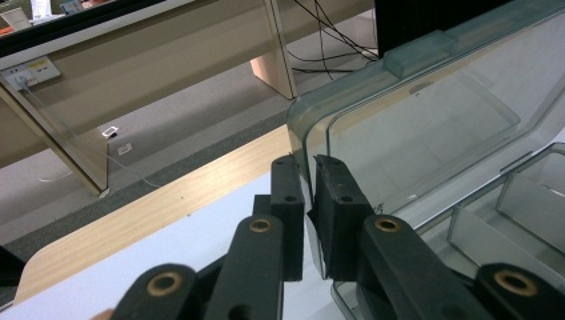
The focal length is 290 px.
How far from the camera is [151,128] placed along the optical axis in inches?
76.64

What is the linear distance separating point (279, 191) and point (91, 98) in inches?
59.13

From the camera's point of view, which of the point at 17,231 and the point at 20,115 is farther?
the point at 17,231

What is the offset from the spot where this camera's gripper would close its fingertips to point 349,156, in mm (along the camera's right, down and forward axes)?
(21, -9, 17)

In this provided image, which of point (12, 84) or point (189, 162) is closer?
point (12, 84)

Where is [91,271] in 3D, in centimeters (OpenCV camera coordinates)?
(-18.0, 10.5, 27.0)

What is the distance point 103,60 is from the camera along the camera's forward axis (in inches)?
48.46

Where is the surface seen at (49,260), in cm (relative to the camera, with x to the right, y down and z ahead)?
(-26.4, 11.4, 32.5)

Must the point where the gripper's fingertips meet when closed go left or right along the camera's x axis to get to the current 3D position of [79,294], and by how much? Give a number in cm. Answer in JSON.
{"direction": "left", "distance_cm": 18.9}

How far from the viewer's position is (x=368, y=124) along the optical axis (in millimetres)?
117

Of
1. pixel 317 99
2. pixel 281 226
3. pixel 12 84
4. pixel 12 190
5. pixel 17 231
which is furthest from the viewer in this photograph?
pixel 12 190

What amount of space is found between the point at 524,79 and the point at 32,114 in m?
1.56

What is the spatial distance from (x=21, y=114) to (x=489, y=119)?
1548mm

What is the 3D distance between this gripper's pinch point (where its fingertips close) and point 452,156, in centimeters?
13.2

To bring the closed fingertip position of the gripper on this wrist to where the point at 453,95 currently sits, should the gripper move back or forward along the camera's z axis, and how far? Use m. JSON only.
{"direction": "forward", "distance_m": 0.034}

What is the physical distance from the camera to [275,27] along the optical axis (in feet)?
4.97

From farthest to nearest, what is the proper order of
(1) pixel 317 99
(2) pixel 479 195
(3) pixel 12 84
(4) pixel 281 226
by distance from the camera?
(3) pixel 12 84
(2) pixel 479 195
(1) pixel 317 99
(4) pixel 281 226

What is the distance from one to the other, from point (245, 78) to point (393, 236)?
7.507ft

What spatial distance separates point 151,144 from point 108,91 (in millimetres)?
520

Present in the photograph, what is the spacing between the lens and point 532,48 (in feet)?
0.52

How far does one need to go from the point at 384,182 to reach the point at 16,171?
248.9 centimetres

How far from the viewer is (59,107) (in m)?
1.24

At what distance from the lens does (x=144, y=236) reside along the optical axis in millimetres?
318

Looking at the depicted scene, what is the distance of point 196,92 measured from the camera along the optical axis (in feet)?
7.31

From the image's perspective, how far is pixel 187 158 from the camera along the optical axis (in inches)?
62.31

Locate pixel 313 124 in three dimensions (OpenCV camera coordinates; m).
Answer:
(0.010, -0.012, 0.096)
